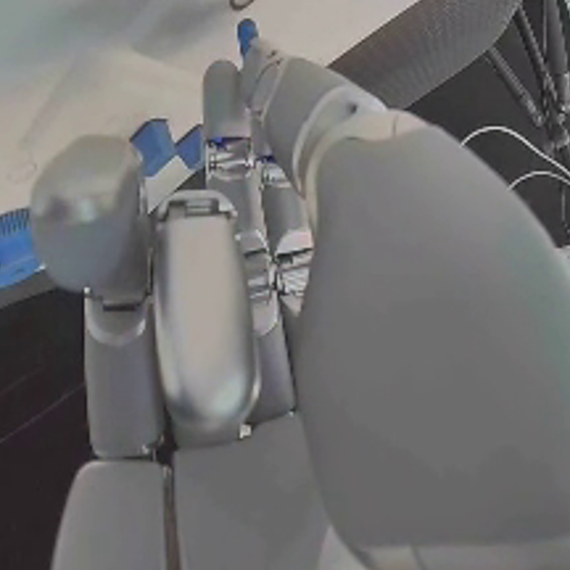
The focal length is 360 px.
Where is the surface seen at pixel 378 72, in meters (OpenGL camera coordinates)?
(0.092, 0.173, -0.327)

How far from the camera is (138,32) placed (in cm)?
11.3

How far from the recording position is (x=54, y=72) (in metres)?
0.107

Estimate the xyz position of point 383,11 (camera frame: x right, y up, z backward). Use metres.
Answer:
(0.063, 0.147, -0.204)

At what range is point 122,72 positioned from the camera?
5.08 inches

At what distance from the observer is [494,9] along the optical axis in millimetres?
311

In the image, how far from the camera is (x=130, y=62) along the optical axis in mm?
126

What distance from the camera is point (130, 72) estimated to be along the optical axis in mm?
131

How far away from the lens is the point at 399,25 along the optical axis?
242 millimetres

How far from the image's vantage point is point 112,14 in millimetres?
99

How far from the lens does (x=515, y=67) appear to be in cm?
57.9

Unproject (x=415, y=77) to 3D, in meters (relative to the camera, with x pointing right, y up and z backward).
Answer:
(0.176, 0.226, -0.431)
